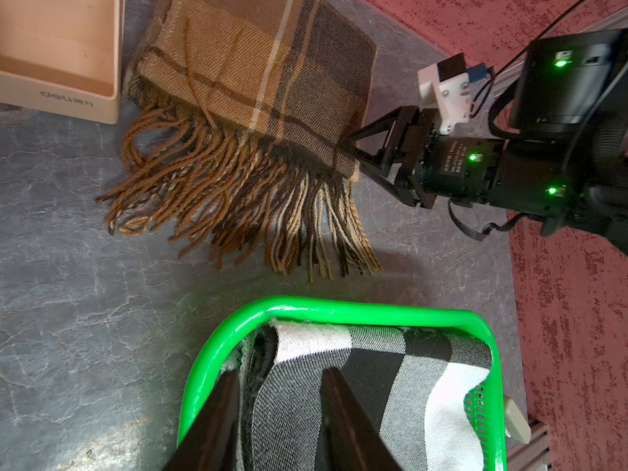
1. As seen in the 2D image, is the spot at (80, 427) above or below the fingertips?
below
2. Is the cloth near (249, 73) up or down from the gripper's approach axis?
up
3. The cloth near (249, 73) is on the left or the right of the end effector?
left
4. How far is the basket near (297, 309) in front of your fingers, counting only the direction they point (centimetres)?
9.2 cm
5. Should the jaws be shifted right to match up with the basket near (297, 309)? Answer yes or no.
yes
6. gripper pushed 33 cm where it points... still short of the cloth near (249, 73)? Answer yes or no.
no
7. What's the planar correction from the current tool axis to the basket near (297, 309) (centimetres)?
1.3 cm to the right; 5.4 cm down
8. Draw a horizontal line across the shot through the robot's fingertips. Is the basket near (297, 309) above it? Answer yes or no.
yes
